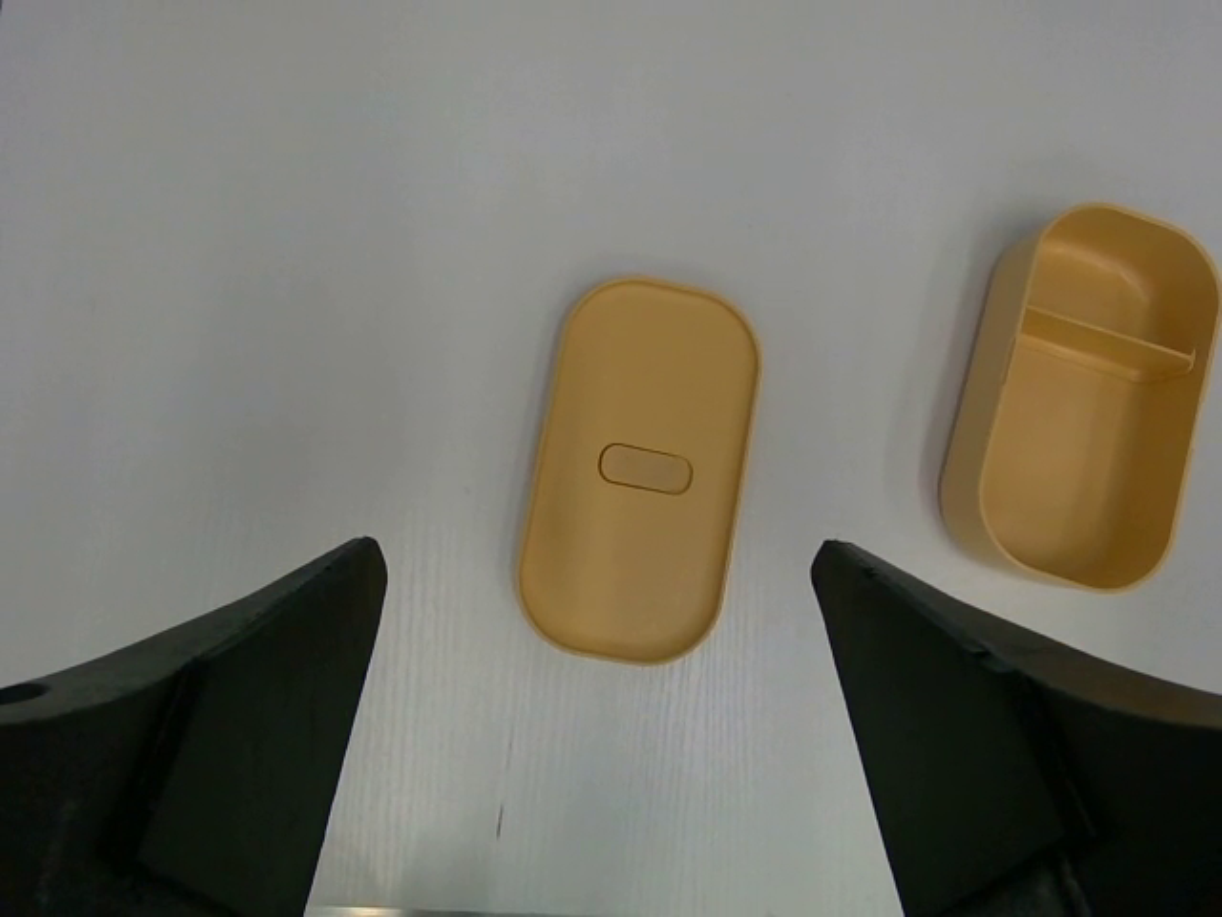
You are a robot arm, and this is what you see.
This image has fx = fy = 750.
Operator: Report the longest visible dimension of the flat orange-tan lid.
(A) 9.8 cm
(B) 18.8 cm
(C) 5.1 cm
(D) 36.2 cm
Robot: B
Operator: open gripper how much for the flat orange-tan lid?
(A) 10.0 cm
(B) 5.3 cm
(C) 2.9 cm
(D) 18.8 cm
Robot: A
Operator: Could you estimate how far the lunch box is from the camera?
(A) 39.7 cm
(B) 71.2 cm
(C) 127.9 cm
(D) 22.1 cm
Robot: A
